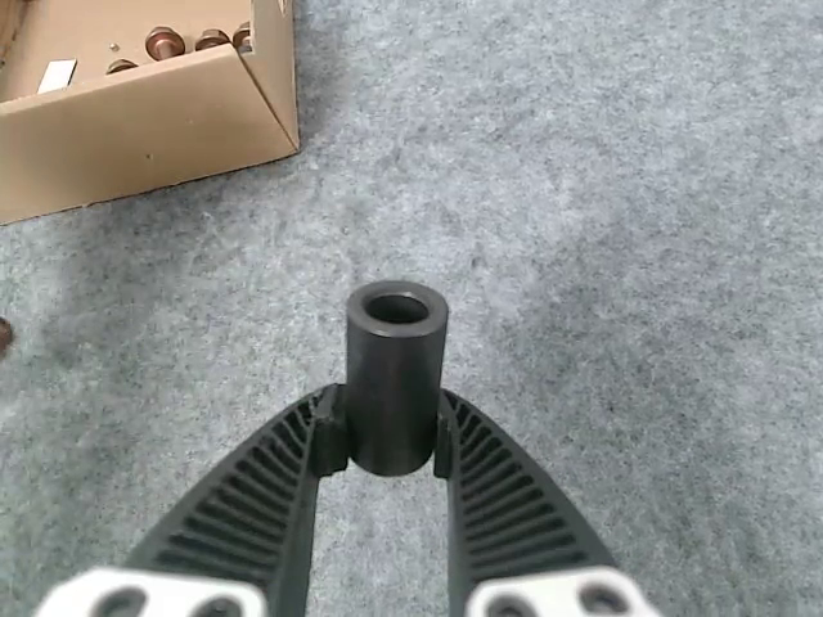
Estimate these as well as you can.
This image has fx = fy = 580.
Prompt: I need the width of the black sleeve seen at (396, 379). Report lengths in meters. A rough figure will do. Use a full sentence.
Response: To fit around the black sleeve seen at (396, 379), the fingers should spread 0.02 m.

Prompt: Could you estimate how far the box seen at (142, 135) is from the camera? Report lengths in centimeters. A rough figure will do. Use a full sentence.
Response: Looking through the camera, the box seen at (142, 135) is about 26 cm away.

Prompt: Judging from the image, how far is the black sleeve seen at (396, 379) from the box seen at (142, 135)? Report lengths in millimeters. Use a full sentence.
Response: As the crow flies, the black sleeve seen at (396, 379) to the box seen at (142, 135) is 211 mm.

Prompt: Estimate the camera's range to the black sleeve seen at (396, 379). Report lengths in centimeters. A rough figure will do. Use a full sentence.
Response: The distance between the lens and the black sleeve seen at (396, 379) is 11 cm.

